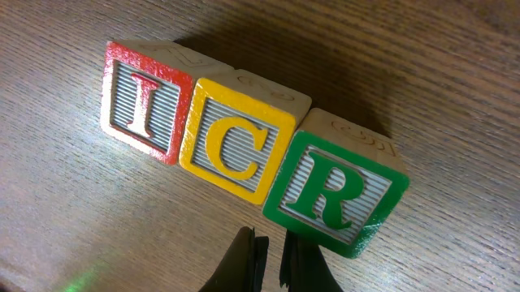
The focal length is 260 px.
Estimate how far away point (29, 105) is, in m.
0.139
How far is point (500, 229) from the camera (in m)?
0.087
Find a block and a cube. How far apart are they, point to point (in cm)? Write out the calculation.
Block: pixel (340, 186), depth: about 6.8 cm
Cube: pixel (154, 69), depth: about 7.3 cm
Gap in the image plane: about 5.9 cm
Depth gap = 7.3 - 6.8 = 0.5 cm
Distance = sqrt(gap in the image plane^2 + depth gap^2) = sqrt(5.9^2 + 0.5^2) = 5.9 cm
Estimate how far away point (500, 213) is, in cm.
8.6
